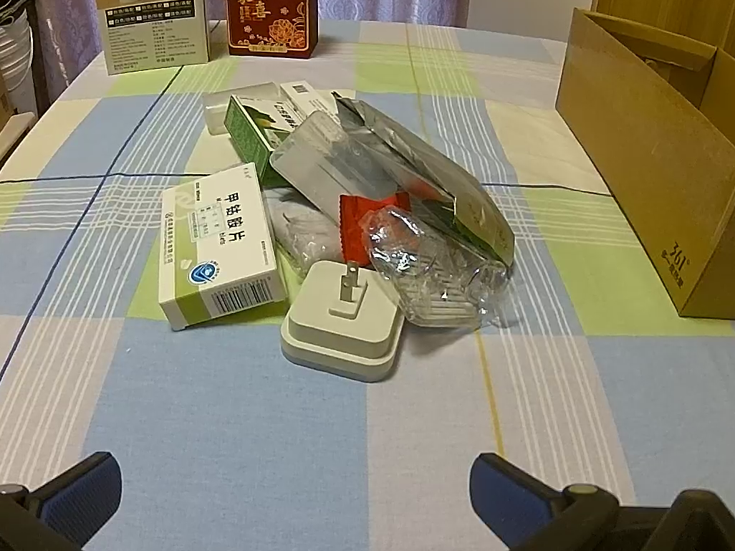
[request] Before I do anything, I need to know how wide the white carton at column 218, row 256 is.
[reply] 7.1 centimetres.
